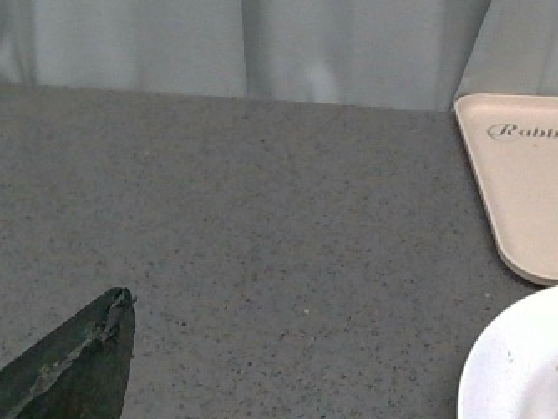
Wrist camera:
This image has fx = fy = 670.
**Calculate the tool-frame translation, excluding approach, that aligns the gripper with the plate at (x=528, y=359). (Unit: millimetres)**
Right by 92 millimetres / down by 197 millimetres

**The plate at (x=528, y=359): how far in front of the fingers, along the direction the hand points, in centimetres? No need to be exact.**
19 centimetres

